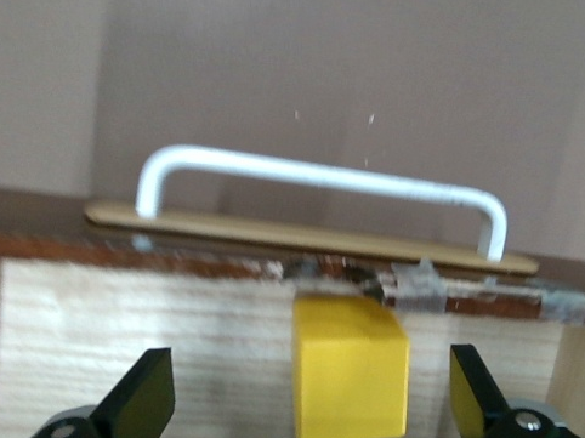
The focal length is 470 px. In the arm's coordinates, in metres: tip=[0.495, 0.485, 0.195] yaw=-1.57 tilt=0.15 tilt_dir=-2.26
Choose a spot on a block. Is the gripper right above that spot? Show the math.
Block: at (351, 369)
Spot straight below the gripper: (296, 210)
Gap right in the image ≈ 0.016 m
Gap up in the image ≈ -0.023 m
Image right, in the arm's axes = (cos(yaw), sin(yaw)) = (cos(-1.57), sin(-1.57)) = (0.001, -1.000)
Image up, in the arm's axes = (-sin(yaw), cos(yaw)) = (1.000, 0.001)
Move = gap right * image right + gap up * image up = 0.016 * (0.001, -1.000) + (-0.023) * (1.000, 0.001) = (-0.023, -0.016) m
Goal = tip + move = (0.495, 0.485) + (-0.023, -0.016) = (0.472, 0.469) m
Distance to move = sqrt((-0.023)^2 + (-0.016)^2) = 0.028 m
Lined up (within 0.02 m)? 0.028 >= 0.02, so no
